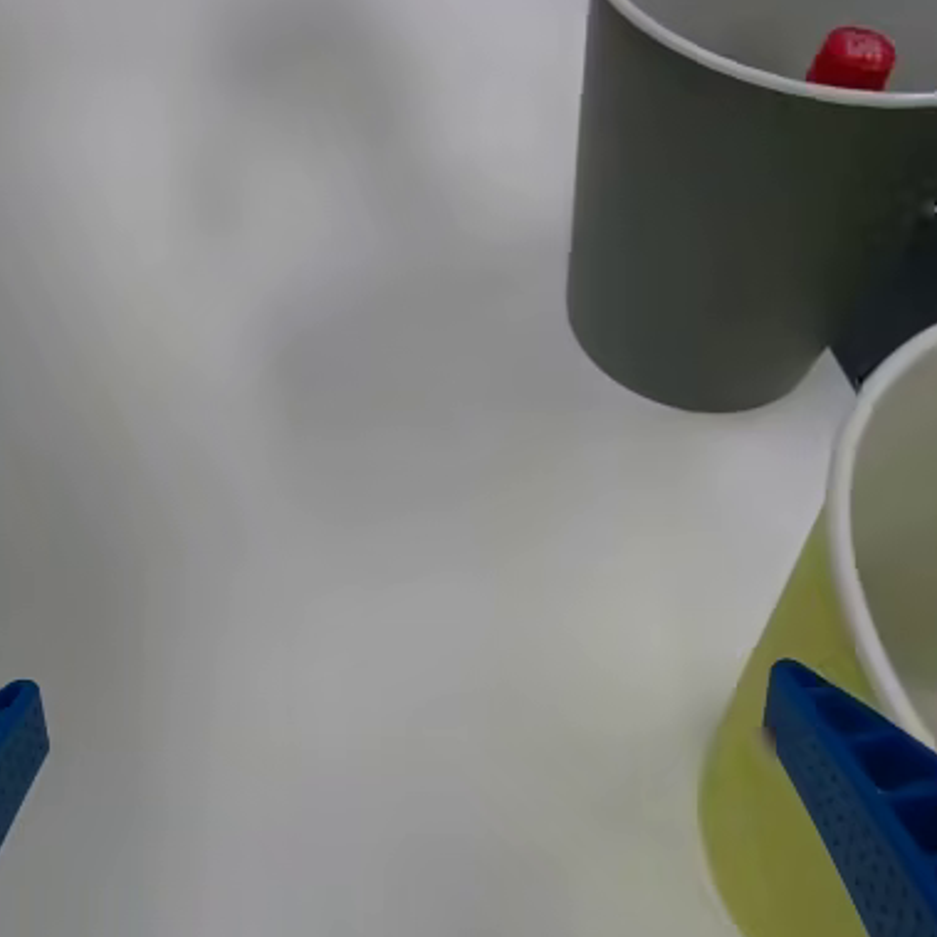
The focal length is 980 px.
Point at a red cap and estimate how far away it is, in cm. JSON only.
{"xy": [846, 55], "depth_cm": 41.2}
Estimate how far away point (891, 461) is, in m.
0.32
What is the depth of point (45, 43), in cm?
75.7
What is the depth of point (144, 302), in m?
0.60
